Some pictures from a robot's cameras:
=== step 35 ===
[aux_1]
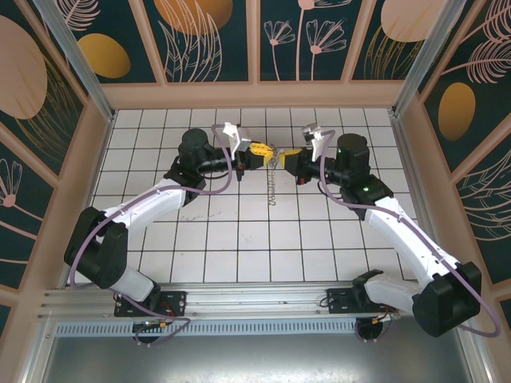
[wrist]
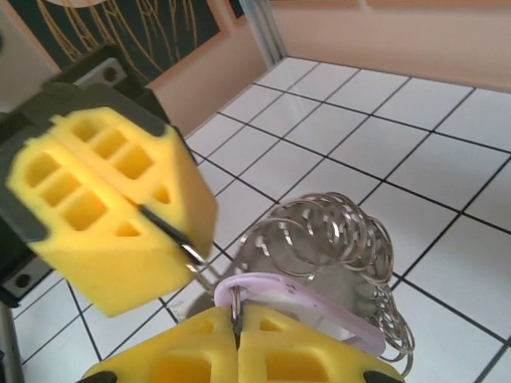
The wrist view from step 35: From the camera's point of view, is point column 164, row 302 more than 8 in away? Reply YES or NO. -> YES
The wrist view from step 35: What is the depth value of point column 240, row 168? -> 25.1 in
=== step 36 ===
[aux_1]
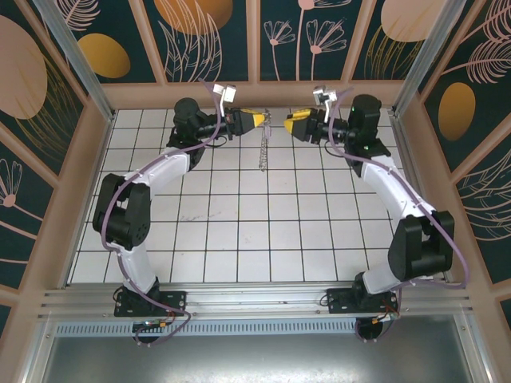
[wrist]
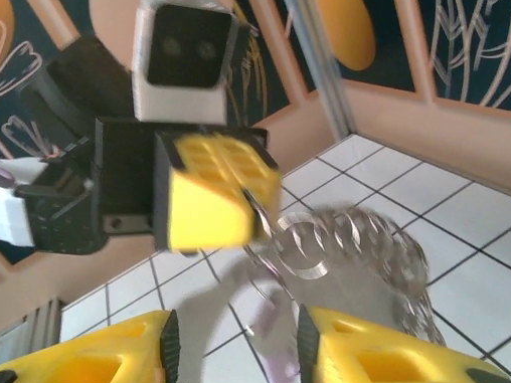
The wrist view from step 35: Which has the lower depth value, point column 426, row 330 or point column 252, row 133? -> Point column 426, row 330
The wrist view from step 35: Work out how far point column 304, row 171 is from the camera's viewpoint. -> 22.6 in
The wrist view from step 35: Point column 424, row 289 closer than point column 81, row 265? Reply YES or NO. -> NO
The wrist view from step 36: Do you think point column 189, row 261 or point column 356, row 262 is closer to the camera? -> Point column 356, row 262
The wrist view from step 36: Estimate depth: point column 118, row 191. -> 8.0 in
